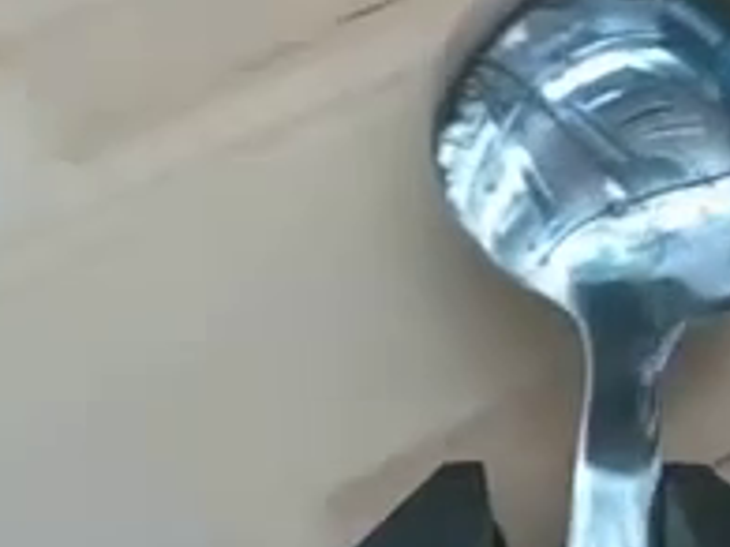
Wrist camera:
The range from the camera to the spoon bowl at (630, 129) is 10.6 centimetres.
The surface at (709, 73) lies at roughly 10.7 centimetres from the camera.
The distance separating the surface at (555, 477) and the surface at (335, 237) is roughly 3.2 centimetres.
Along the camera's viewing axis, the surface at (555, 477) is 10.4 centimetres out.
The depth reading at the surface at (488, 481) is 10.4 centimetres.
